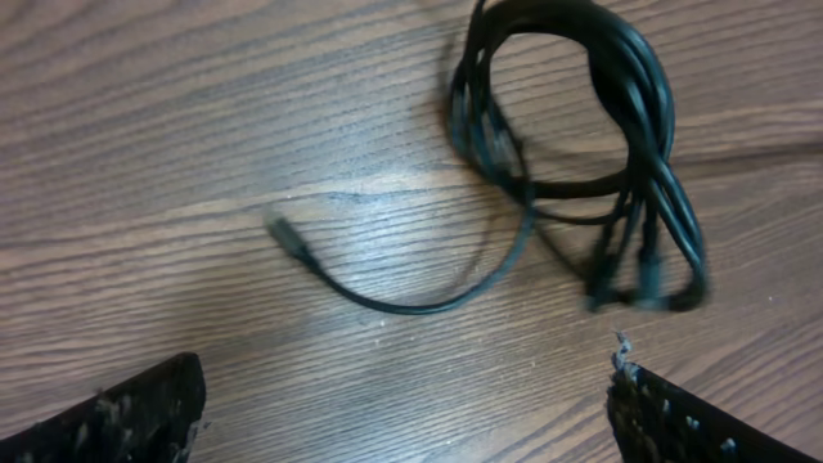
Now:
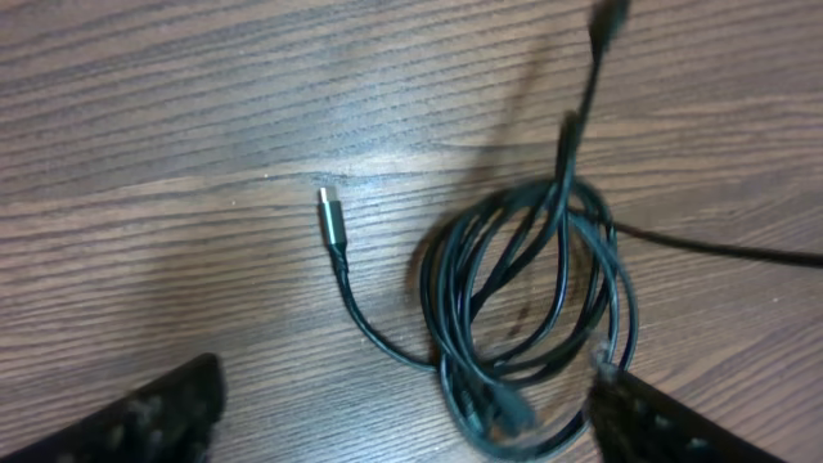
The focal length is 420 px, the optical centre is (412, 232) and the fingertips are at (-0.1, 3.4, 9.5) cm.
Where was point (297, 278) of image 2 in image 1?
[319, 285]
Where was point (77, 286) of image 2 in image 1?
[132, 295]
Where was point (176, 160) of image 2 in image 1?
[214, 185]
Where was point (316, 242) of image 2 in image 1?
[335, 253]
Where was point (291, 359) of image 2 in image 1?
[313, 358]
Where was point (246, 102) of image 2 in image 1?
[271, 134]
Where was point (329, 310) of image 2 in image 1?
[347, 314]
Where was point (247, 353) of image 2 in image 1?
[275, 353]
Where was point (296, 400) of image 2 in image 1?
[318, 396]
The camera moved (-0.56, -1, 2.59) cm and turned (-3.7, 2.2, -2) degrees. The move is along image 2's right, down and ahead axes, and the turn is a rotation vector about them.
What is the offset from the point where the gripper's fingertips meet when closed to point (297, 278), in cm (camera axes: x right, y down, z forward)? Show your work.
Same point in image 1: (319, 285)
Lens distortion: small
Corrected for the turn = (319, 285) rotated by (3.7, -2.2, 2) degrees = (301, 254)
Disparity in y = 254 − 278 = -24 px
Pixels from centre = 254 − 232 = 22 px
Depth = (focal length × move down − pixels from centre × move ahead) ÷ disparity = (420 × (-1) − 22 × 2.59) ÷ (-24) = (-420 − 56.98) ÷ (-24) = -476.98 ÷ (-24) = 19.9 cm
Right of the camera = (x − centre x) × depth ÷ focal length = (297 − 412) × 19.9 ÷ 420 = -5.4 cm
Down from the camera = (y − centre y) × depth ÷ focal length = (278 − 232) × 19.9 ÷ 420 = 2.2 cm
From the fingertips = (right, down, depth) − fingertips = (-5.4, 2.2, 19.9) − (-0.1, 3.4, 9.5) = (-5.3, -1.2, 10.4) cm
Between the fingers? no
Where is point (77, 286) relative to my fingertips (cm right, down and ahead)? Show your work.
Same point in image 1: (132, 295)
Lens distortion: small
Corrected for the turn = (132, 295) rotated by (3.7, -2.2, 2) degrees = (109, 259)
Disparity in x = 109 − 77 = 32 px
Pixels from centre = 109 − 412 = -303 px
Depth = (focal length × move right − pixels from centre × move ahead) ÷ disparity = (420 × (-0.56) − (-303) × 2.59) ÷ 32 = (-235.2 − (-784.77)) ÷ 32 = 549.57 ÷ 32 = 17.2 cm
Right of the camera ≈ -13.9 cm
Down from the camera ≈ 2.2 cm
From the fingertips = (right, down, depth) − fingertips = (-13.9, 2.2, 17.2) − (-0.1, 3.4, 9.5) = (-13.8, -1.2, 7.7) cm
Between the fingers? no
